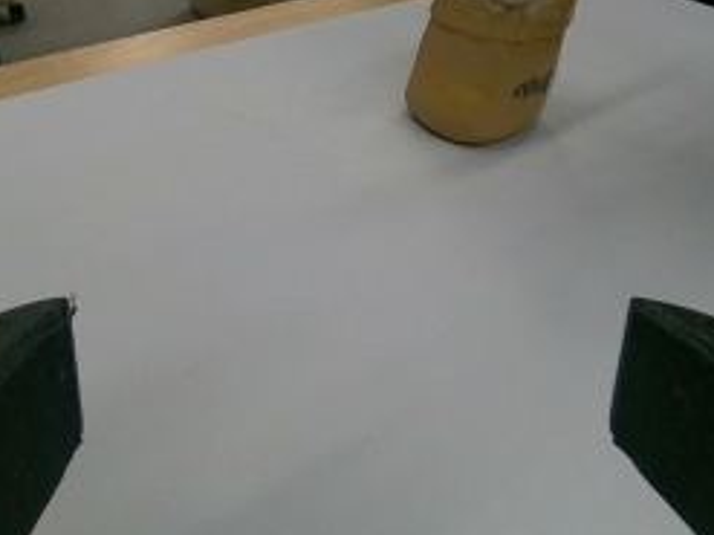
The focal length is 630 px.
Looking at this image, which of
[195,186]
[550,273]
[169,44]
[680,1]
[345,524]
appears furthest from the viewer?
[680,1]

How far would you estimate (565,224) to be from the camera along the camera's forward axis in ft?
1.06

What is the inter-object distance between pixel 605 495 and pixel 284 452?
0.344 feet

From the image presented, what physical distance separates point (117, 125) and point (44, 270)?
4.97 inches

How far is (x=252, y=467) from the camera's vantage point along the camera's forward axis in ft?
0.66

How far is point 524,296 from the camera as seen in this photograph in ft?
0.92

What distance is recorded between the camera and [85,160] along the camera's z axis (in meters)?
0.32

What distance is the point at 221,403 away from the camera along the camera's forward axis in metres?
0.22

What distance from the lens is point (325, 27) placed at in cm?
48.7

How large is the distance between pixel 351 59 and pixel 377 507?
0.34 metres

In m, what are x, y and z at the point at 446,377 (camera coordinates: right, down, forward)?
(0.033, 0.042, 0.240)

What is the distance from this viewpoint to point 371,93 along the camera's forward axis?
410 millimetres

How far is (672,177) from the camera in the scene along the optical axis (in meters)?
0.36

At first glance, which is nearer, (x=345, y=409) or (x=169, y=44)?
(x=345, y=409)

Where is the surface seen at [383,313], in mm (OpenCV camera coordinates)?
(10, 19, 262)

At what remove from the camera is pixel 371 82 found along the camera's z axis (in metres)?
0.42

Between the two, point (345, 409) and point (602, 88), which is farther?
point (602, 88)

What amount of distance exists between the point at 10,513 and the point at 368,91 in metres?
0.37

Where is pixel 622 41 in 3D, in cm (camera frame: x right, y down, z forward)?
(19.9, -17.0, 50.8)

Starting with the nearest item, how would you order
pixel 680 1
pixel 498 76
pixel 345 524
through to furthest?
pixel 345 524 < pixel 498 76 < pixel 680 1

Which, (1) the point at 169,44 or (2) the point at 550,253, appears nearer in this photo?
(2) the point at 550,253

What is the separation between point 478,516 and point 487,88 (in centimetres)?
22.9

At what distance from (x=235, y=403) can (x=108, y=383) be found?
0.156 ft
